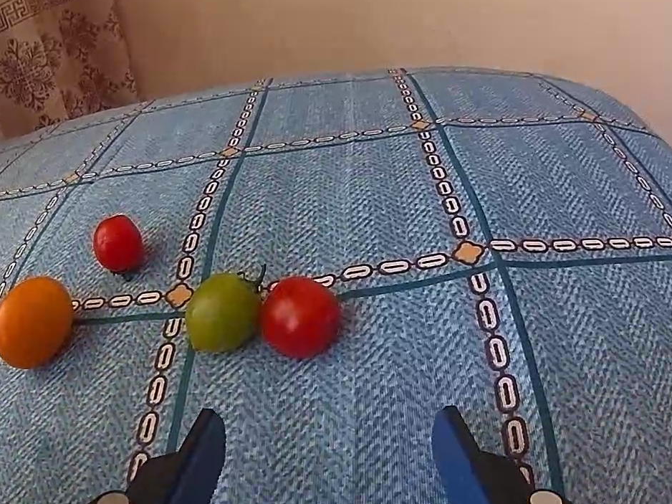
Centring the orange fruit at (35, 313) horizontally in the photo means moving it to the right.
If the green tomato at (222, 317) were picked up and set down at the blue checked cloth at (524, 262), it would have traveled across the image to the right.
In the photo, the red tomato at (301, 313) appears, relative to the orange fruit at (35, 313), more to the right.
